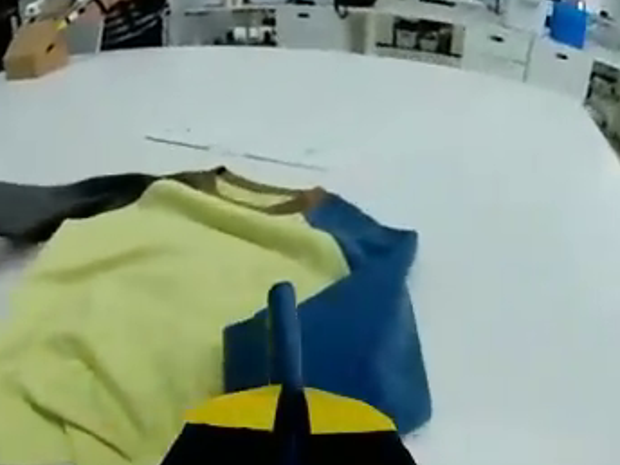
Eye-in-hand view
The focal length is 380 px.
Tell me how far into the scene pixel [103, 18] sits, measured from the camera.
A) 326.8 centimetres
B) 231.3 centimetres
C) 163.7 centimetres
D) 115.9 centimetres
D)

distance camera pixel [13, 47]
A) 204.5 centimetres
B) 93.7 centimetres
B)

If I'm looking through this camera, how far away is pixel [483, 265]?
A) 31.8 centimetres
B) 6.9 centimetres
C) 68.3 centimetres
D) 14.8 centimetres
A)

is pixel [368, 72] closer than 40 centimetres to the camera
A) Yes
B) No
B)

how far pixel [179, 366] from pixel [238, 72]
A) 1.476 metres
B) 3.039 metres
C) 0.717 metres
C)

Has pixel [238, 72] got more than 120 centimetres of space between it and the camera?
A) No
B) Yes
A)

